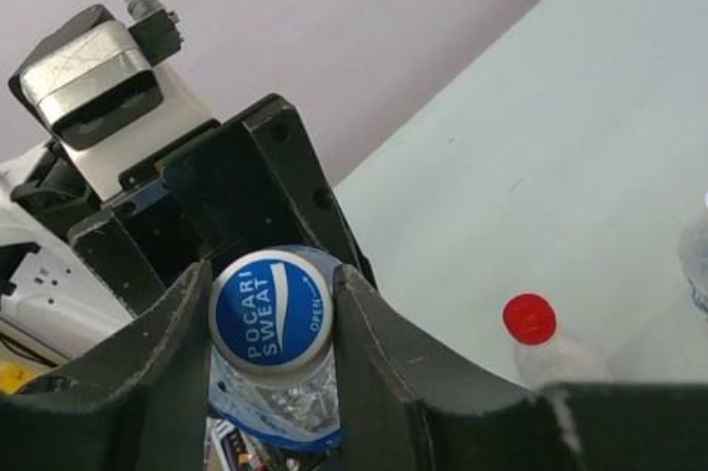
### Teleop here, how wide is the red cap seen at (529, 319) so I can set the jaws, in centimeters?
That'd be about 3 centimeters.

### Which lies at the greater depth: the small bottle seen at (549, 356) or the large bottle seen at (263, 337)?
The small bottle is deeper.

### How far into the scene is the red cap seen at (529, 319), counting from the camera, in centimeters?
The depth is 37 centimeters.

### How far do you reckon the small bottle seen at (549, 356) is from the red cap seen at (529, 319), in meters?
approx 0.04 meters

